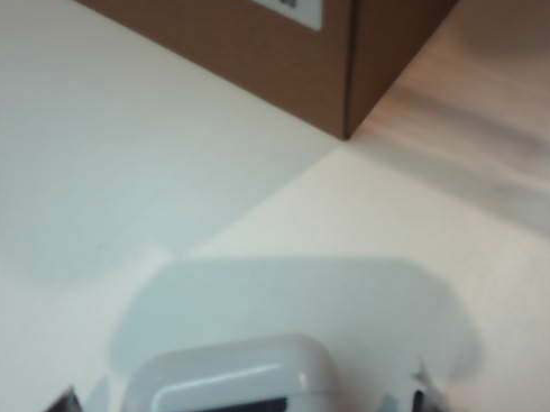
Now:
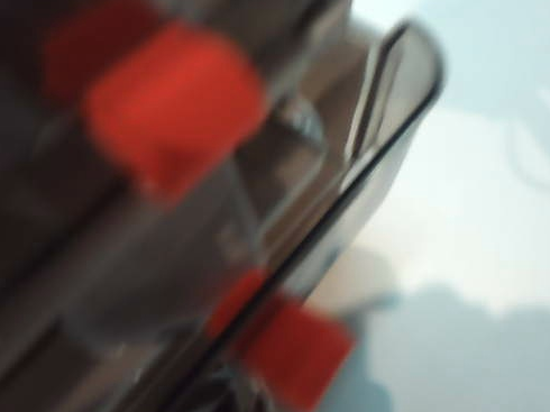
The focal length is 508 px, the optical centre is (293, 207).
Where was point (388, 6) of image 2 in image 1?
out of view
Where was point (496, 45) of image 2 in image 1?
out of view
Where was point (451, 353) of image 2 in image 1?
out of view
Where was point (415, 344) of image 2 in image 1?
out of view
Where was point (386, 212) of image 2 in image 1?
out of view
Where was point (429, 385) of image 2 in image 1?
out of view
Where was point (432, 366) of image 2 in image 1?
out of view
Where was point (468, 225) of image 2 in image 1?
out of view
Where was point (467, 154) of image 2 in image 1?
out of view
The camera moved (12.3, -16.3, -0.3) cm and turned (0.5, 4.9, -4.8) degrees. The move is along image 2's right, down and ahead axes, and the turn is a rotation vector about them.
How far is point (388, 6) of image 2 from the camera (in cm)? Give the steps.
In image 1: out of view, so can't triangulate
Depth by eye ≈ 32.5 cm
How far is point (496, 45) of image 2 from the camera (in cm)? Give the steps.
In image 1: out of view, so can't triangulate
Depth by eye ≈ 31.5 cm
